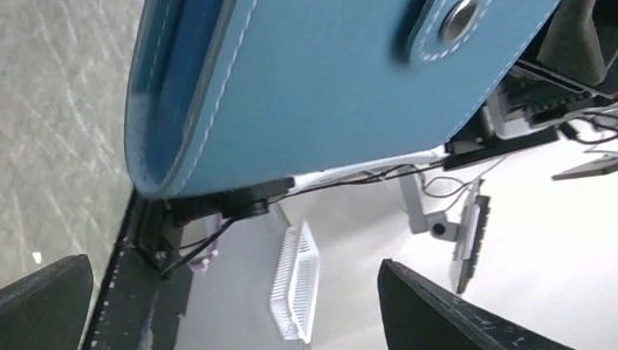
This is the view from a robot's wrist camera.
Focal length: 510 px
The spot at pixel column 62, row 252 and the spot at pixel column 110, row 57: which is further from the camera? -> the spot at pixel column 110, row 57
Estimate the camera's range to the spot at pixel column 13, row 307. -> 0.095 m
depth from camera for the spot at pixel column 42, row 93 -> 0.434 m
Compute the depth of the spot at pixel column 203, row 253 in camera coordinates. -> 0.635 m
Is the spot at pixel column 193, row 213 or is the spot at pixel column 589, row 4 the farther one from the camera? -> the spot at pixel column 193, row 213
